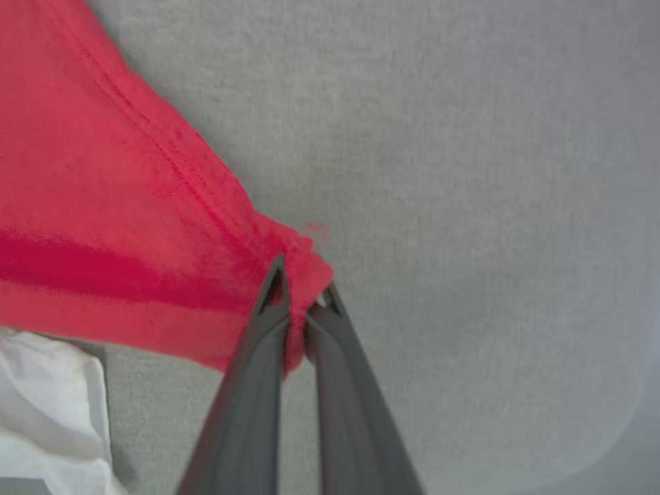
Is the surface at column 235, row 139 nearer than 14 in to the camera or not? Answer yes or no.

yes

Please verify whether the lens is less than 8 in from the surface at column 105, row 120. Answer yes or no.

yes

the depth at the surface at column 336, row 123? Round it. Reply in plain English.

The camera's distance to the surface at column 336, row 123 comes out to 6 in.

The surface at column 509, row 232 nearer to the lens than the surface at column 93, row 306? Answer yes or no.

no

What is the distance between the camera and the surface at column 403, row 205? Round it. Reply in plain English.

Seen from the camera, the surface at column 403, row 205 lies at a depth of 7 in.

